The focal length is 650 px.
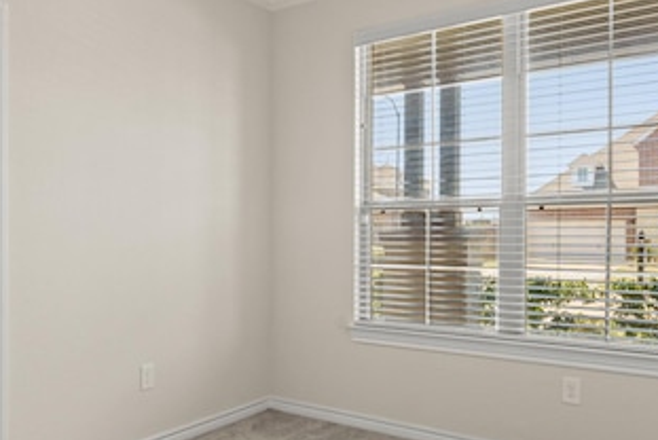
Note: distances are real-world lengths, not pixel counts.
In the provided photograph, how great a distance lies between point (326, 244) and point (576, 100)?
1622mm

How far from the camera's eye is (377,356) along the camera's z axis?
3893 millimetres

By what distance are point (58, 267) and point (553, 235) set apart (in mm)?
2426

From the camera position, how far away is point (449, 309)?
12.2 ft

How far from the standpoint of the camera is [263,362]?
427cm

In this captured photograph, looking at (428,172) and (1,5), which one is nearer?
(1,5)

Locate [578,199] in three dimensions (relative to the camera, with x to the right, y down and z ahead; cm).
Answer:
(121, -10, 331)

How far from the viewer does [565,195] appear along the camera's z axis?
3.35 metres

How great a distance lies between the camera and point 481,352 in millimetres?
3557

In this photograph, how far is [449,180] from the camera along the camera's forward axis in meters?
3.72

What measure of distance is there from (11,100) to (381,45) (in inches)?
83.7

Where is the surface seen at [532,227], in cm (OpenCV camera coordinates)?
(104, 4, 346)

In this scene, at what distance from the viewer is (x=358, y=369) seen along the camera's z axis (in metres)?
3.96

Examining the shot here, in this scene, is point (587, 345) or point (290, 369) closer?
point (587, 345)

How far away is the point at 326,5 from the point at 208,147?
118 centimetres

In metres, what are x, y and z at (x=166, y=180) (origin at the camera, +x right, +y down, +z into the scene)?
(-0.90, -0.21, 3.54)

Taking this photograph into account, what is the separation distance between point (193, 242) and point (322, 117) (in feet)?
3.72

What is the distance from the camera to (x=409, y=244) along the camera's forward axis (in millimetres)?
3858

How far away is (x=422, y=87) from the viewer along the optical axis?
381 cm

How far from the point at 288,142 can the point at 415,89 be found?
904 millimetres

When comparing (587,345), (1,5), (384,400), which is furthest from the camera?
(384,400)

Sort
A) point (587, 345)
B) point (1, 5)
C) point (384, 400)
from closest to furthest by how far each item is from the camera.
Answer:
1. point (1, 5)
2. point (587, 345)
3. point (384, 400)

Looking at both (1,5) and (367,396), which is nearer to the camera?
(1,5)
